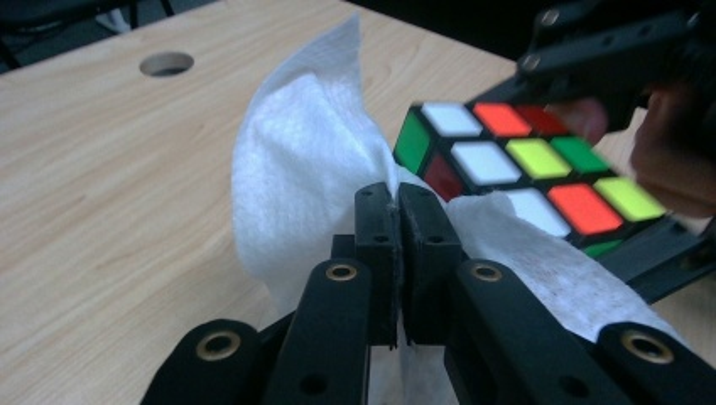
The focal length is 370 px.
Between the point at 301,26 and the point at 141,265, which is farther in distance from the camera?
the point at 301,26

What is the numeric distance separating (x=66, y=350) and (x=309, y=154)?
172 mm

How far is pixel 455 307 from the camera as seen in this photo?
70 mm

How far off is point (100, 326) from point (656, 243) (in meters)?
0.230

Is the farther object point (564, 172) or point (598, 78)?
point (598, 78)

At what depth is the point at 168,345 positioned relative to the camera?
181 mm

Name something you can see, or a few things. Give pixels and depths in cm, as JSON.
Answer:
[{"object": "scrambled puzzle cube", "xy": [524, 169], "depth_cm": 9.5}, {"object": "white wet wipe", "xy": [313, 169], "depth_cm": 9.9}]

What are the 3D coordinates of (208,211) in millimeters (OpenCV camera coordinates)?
(-96, 6, 237)

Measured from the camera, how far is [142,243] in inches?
8.59

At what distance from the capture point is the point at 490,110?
0.113 meters

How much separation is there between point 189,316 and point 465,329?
168 mm

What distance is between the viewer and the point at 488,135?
103 mm

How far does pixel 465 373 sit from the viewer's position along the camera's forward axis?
67 mm

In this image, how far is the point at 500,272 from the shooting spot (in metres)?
0.070

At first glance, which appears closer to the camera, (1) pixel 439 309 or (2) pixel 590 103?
(1) pixel 439 309

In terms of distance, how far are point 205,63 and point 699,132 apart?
372 millimetres

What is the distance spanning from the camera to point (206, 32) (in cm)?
39.9

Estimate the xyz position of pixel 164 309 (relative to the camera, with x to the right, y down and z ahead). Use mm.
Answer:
(-101, 57, 192)
